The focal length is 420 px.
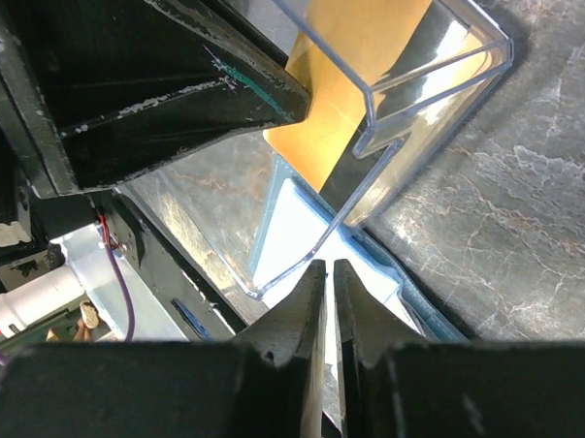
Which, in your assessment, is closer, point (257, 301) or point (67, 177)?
point (67, 177)

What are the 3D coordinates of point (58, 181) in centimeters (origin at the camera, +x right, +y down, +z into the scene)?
(-6.1, -1.0, 11.7)

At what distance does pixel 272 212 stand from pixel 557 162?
147mm

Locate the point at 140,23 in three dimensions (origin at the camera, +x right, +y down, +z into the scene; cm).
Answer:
(-3.6, -4.7, 10.3)

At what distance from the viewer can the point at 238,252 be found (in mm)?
291

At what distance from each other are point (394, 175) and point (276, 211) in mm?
87

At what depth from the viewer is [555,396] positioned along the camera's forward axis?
1.16 inches

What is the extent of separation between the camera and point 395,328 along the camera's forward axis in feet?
0.273

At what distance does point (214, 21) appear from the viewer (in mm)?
114

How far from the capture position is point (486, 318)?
15.0cm

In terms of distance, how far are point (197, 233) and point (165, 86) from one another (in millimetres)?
218

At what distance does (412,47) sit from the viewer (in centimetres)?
11.8

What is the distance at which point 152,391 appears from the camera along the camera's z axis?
3.3cm

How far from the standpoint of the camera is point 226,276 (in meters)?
0.326

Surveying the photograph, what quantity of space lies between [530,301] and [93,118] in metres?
0.144

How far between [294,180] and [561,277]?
0.383 feet

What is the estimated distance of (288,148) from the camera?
16.8 centimetres

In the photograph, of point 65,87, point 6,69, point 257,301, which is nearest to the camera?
point 6,69

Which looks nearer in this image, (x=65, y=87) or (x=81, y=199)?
(x=65, y=87)

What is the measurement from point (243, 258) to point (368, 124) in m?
0.180

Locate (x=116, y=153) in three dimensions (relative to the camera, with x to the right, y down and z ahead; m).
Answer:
(-0.052, -0.019, 0.130)

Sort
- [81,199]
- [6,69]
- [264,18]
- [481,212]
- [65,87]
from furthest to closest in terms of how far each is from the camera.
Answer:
1. [81,199]
2. [264,18]
3. [481,212]
4. [65,87]
5. [6,69]

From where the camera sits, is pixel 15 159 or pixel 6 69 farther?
pixel 15 159
